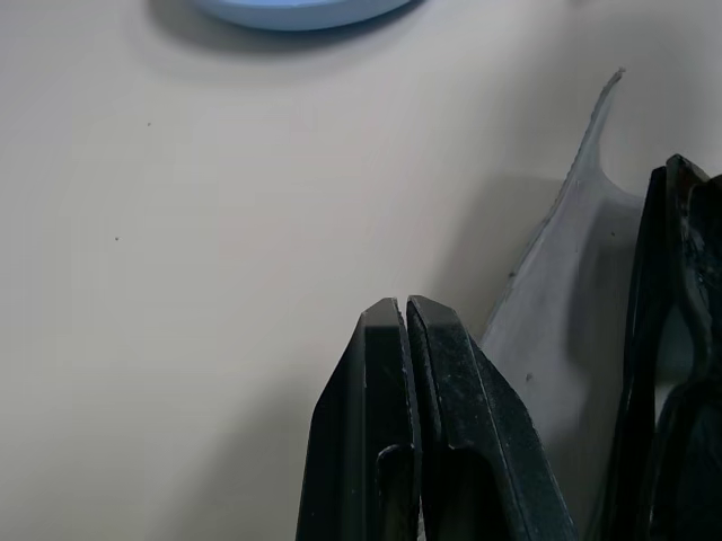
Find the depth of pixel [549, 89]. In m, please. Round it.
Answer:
Approximately 0.19 metres.
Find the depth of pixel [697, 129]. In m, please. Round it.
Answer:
Approximately 0.17 metres.
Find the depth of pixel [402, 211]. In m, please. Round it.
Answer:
Approximately 0.17 metres.
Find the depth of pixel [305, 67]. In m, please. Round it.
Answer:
Approximately 0.22 metres.
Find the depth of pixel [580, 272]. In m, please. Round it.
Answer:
Approximately 0.14 metres.
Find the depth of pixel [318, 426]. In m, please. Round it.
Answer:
Approximately 0.06 metres.
